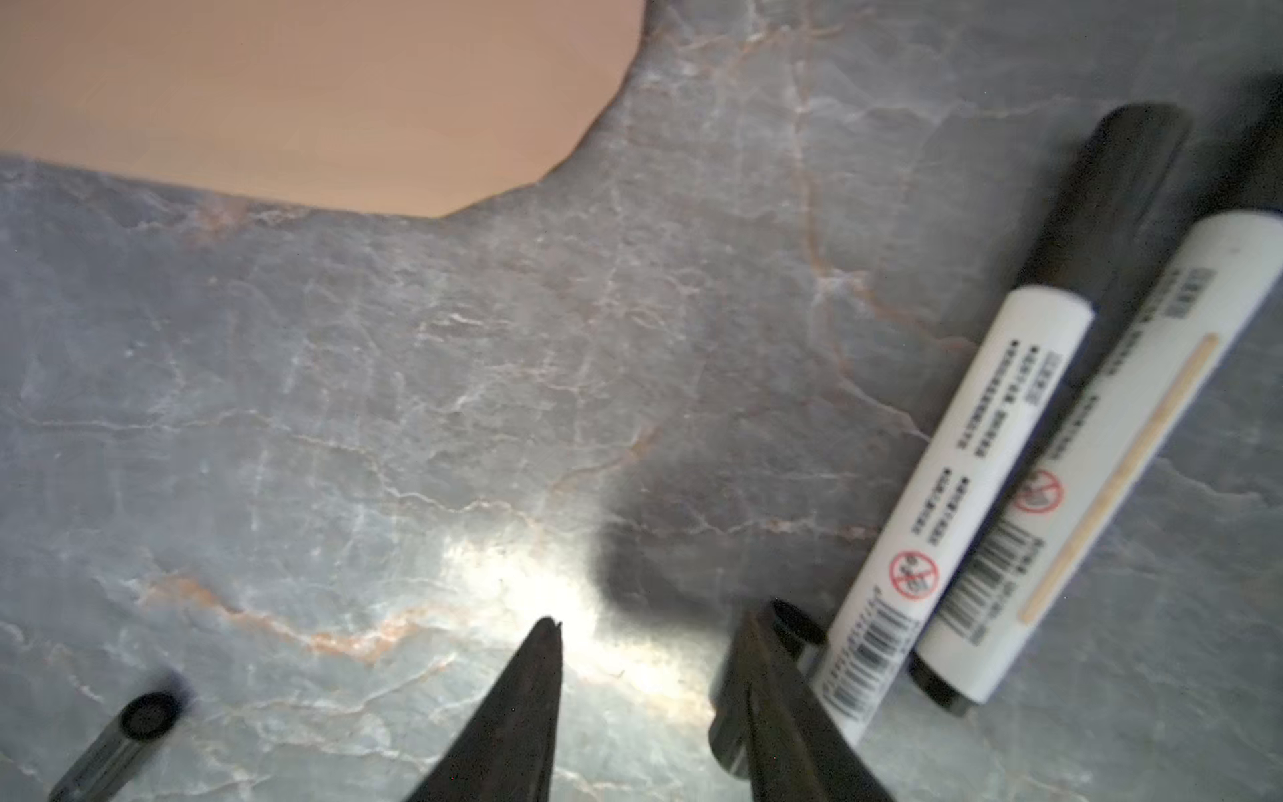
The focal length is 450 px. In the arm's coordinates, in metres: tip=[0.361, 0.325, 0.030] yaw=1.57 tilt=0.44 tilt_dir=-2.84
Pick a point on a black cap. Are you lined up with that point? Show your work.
Black cap: pixel (796, 622)
Where the gripper would land: (653, 601)
Gap right in the image ≈ 0.034 m
Gap up in the image ≈ -0.003 m
Image right, in the arm's axes = (cos(yaw), sin(yaw)) = (cos(1.57), sin(1.57)) = (0.001, 1.000)
Image up, in the arm's axes = (-sin(yaw), cos(yaw)) = (-1.000, 0.001)
Move = gap right · image right + gap up · image up = 0.034 · (0.001, 1.000) + (-0.003) · (-1.000, 0.001) = (0.003, 0.034) m
Target = tip + move = (0.361, 0.325) + (0.003, 0.034) = (0.364, 0.359) m
Length of the move = √(0.003² + 0.034²) = 0.034 m
Lined up (within 0.02 m)? 0.034 ≥ 0.02, so no
